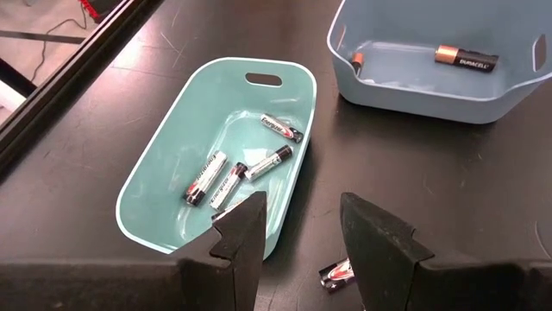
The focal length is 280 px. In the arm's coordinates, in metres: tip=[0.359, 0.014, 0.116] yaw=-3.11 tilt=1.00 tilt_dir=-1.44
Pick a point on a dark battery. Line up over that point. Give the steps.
Dark battery: pixel (336, 275)
Spot straight below the gripper: (318, 272)
Error right in the picture ≈ 0.012 m
Error up in the picture ≈ -0.003 m
Picture right, in the arm's axes = (cos(yaw), sin(yaw)) = (cos(-3.11), sin(-3.11)) = (-1.000, -0.032)
Picture up, in the arm's axes = (-sin(yaw), cos(yaw)) = (0.032, -1.000)
Move = error right · picture right + error up · picture up = 0.012 · (-1.000, -0.032) + (-0.003) · (0.032, -1.000) = (-0.012, 0.003) m
Target = tip + move = (0.359, 0.014) + (-0.012, 0.003) = (0.347, 0.017) m
Length of the move = √((-0.012)² + 0.003²) = 0.012 m
Lined up already (within 0.02 m)? 0.012 < 0.02, so yes
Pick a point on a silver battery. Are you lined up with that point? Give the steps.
Silver battery: pixel (279, 156)
Spot straight below the gripper: (318, 272)
Error right in the picture ≈ -0.022 m
Error up in the picture ≈ 0.087 m
Picture right, in the arm's axes = (cos(yaw), sin(yaw)) = (cos(-3.11), sin(-3.11)) = (-1.000, -0.032)
Picture up, in the arm's axes = (-sin(yaw), cos(yaw)) = (0.032, -1.000)
Move = error right · picture right + error up · picture up = -0.022 · (-1.000, -0.032) + 0.087 · (0.032, -1.000) = (0.025, -0.086) m
Target = tip + move = (0.359, 0.014) + (0.025, -0.086) = (0.384, -0.072) m
Length of the move = √(0.025² + (-0.086)²) = 0.090 m
Lined up (within 0.02 m)? 0.090 ≥ 0.02, so no
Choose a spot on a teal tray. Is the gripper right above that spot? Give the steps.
Teal tray: pixel (211, 121)
Spot straight below the gripper: (318, 272)
Error right in the picture ≈ -0.080 m
Error up in the picture ≈ 0.124 m
Picture right, in the arm's axes = (cos(yaw), sin(yaw)) = (cos(-3.11), sin(-3.11)) = (-1.000, -0.032)
Picture up, in the arm's axes = (-sin(yaw), cos(yaw)) = (0.032, -1.000)
Move = error right · picture right + error up · picture up = -0.080 · (-1.000, -0.032) + 0.124 · (0.032, -1.000) = (0.084, -0.121) m
Target = tip + move = (0.359, 0.014) + (0.084, -0.121) = (0.443, -0.107) m
Length of the move = √(0.084² + (-0.121)²) = 0.147 m
Lined up (within 0.02 m)? 0.147 ≥ 0.02, so no
